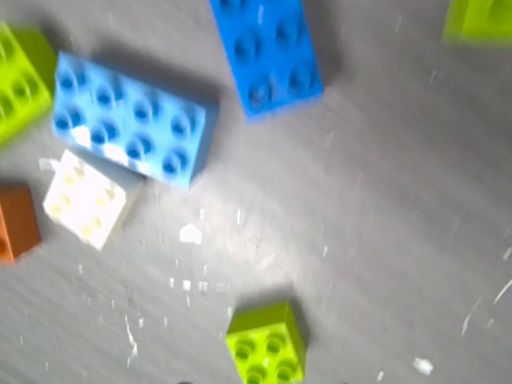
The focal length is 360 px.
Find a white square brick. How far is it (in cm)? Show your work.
Location: (87, 201)
Opposite edges: (52, 181), (125, 215)
Apparent size = √((125 - 52)² + (215 - 181)²) = 81 px
True size ≈ 3.6 cm
Depth = focal length · true size / apparent size = 360 · 3.6 / 81 = 16.0 cm
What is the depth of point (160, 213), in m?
0.181
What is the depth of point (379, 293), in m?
0.176
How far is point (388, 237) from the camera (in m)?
0.167
